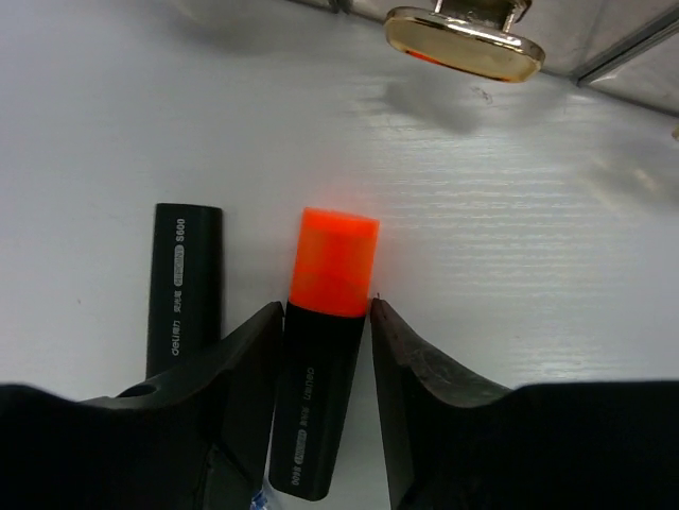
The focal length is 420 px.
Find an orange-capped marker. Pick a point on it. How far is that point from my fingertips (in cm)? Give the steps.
Where the fingertips would meet: pixel (326, 312), depth ≈ 14.9 cm
Orange-capped marker: pixel (334, 260), depth ≈ 13.2 cm
Forward = object depth - fingertip depth = 13.2 - 14.9 = -1.7 cm
Right of the fingertips ≈ 0.3 cm
Down from the fingertips ≈ -1.8 cm
Total distance = sqrt(forward^2 + right^2 + down^2) = sqrt((-1.7)^2 + 0.3^2 + (-1.8)^2) = 2.5 cm
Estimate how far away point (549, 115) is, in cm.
13.6
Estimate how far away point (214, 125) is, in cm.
14.9
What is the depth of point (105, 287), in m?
0.162
